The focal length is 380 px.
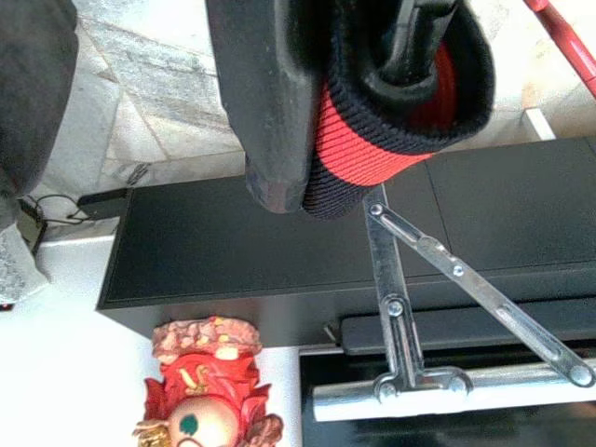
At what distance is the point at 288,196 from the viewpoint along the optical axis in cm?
7.8

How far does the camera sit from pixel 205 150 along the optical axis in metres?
0.940

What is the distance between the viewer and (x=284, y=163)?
0.066 m

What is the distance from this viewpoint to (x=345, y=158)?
0.203ft

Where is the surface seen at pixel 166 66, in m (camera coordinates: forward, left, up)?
(0.792, 0.277, 0.319)

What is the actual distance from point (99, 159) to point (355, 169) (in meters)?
1.040

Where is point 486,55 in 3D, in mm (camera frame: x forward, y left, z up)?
(57, -29, 25)

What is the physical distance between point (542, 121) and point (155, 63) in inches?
34.83

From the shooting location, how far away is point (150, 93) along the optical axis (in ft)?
2.742

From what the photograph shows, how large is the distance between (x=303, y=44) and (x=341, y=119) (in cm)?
1.2

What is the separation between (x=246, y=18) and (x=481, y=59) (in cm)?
3.6

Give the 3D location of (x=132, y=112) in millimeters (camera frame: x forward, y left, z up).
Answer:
(865, 380, 243)

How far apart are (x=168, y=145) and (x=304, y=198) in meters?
0.924

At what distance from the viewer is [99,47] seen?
29.95 inches

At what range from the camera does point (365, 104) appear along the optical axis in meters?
0.054

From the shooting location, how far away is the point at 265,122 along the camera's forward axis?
65 mm

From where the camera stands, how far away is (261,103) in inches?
2.53

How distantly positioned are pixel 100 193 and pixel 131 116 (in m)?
0.277
